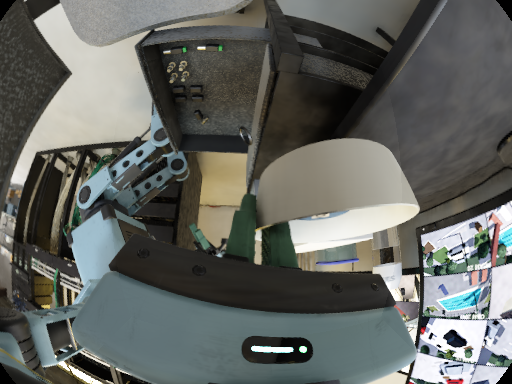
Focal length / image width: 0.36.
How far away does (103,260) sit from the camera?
16.13 inches

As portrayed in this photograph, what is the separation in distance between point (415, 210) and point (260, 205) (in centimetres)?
11.8

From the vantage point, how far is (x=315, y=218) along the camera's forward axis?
0.150 metres

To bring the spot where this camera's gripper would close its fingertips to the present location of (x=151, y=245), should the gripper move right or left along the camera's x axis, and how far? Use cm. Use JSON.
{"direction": "left", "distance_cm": 4.0}

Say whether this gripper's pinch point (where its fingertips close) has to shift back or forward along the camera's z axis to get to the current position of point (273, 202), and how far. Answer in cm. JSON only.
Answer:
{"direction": "back", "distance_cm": 4.4}

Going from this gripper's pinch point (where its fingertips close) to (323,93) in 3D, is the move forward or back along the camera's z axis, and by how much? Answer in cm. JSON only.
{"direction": "forward", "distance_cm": 7.1}

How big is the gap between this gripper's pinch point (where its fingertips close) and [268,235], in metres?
0.048

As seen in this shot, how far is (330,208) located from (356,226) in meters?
0.134

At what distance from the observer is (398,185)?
0.083 m

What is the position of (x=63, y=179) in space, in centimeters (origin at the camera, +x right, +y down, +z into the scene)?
(-201.9, -13.1, 118.6)

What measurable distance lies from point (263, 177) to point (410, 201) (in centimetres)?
10.1

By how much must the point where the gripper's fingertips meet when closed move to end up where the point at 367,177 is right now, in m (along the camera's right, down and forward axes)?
(0.055, -0.020, -0.068)

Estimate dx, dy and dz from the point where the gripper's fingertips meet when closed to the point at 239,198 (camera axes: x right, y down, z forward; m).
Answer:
(-0.233, 0.079, 2.434)

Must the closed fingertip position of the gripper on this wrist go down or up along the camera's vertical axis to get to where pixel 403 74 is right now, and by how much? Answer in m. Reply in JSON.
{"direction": "up", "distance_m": 0.098}

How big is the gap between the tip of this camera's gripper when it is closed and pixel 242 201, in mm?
22

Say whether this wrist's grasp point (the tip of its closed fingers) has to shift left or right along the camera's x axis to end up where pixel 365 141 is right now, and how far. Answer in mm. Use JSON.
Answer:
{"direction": "right", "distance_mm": 66}

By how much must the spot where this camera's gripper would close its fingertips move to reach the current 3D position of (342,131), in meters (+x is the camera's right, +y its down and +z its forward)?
(0.087, -0.074, 0.017)

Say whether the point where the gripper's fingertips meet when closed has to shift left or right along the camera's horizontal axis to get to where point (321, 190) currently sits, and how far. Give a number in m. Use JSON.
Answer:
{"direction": "right", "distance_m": 0.031}

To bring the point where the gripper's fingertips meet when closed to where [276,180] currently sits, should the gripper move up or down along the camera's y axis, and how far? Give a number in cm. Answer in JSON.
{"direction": "up", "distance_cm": 1.9}

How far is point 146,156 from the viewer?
1.926ft
